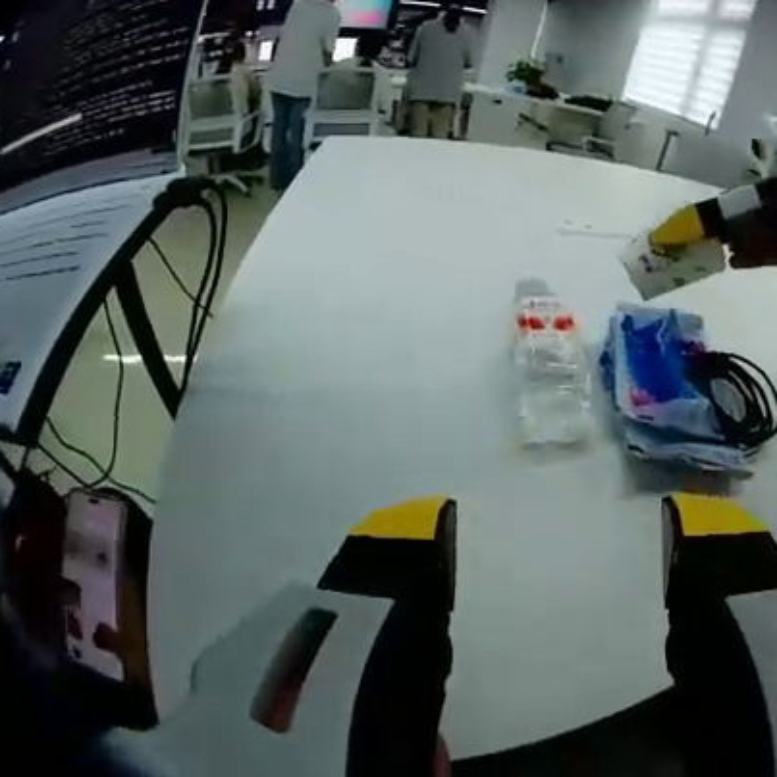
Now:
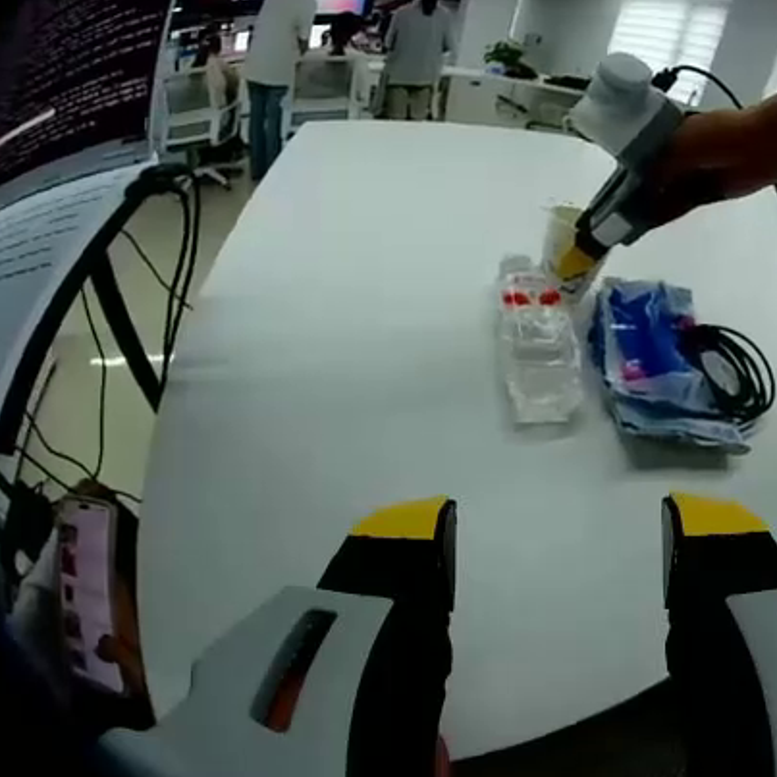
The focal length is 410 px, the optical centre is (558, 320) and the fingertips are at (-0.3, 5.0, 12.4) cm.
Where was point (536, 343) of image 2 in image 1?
[549, 367]
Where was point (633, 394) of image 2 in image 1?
[641, 418]
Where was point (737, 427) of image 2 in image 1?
[742, 452]
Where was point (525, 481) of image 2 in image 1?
[532, 498]
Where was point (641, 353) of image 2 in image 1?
[650, 379]
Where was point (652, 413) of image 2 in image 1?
[659, 437]
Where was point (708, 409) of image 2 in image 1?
[714, 435]
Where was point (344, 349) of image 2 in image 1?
[361, 364]
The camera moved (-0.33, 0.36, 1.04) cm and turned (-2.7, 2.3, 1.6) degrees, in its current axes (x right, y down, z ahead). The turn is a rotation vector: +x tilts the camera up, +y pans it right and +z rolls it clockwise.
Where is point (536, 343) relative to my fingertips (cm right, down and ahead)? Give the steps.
Match in image 1: (549, 367)
Lens distortion: small
Corrected for the turn = (549, 367) rotated by (2.7, -2.3, -1.6) degrees = (534, 348)
Shift in y = 348 - 343 = 5 px, too small to triangulate
Depth: about 29.9 cm
Right of the camera = (x - centre x) * depth / focal length = (536 - 558) * 29.9 / 410 = -1.6 cm
Down from the camera = (y - centre y) * depth / focal length = (343 - 320) * 29.9 / 410 = 1.7 cm
Offset = (right, down, depth) - fingertips = (-1.6, 1.7, 29.9) - (-0.3, 5.0, 12.4) = (-1.3, -3.3, 17.5) cm
Is that point where the fingertips would close? no
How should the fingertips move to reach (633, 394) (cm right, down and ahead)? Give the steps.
Match in image 1: (641, 418)
Lens distortion: small
Corrected for the turn = (641, 418) rotated by (2.7, -2.3, -1.6) degrees = (626, 395)
Shift in x = 626 - 633 = -7 px, too small to triangulate
Depth: about 29.9 cm
Right of the camera: about 5.6 cm
Down from the camera: about 5.5 cm
Offset = (right, down, depth) - fingertips = (5.6, 5.5, 29.9) - (-0.3, 5.0, 12.4) = (5.9, 0.5, 17.5) cm
Is that point where the fingertips would close? no
